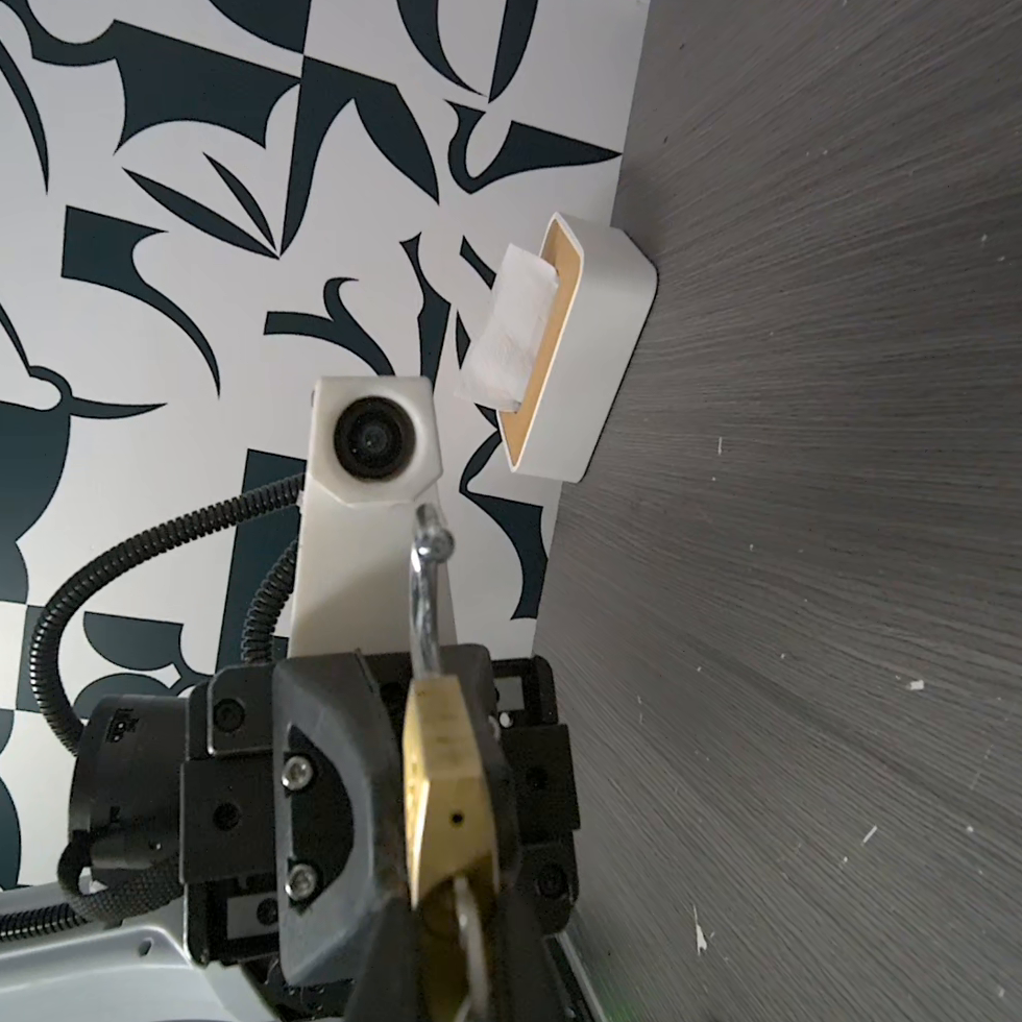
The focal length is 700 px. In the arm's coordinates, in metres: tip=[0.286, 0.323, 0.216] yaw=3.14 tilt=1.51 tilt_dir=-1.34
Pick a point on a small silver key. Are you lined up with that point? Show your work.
Small silver key: pixel (469, 935)
Spot straight below the gripper: right of the picture
Offset right in the picture ≈ 0.014 m, after correcting for the viewing angle (in raw pixels, the point is left of the landing spot)
Offset up in the picture ≈ -0.006 m
Picture right, in the arm's axes = (cos(yaw), sin(yaw)) = (cos(3.14), sin(3.14)) = (-1.000, 0.002)
Picture up, in the arm's axes = (-sin(yaw), cos(yaw)) = (-0.002, -1.000)
Move = offset right × picture right + offset up × picture up = 0.014 × (-1.000, 0.002) + (-0.006) × (-0.002, -1.000) = (-0.014, 0.006) m
Goal = tip + move = (0.286, 0.323) + (-0.014, 0.006) = (0.272, 0.329) m
Length of the move = √((-0.014)² + 0.006²) = 0.015 m
Lined up (within 0.02 m)? 0.015 < 0.02, so yes
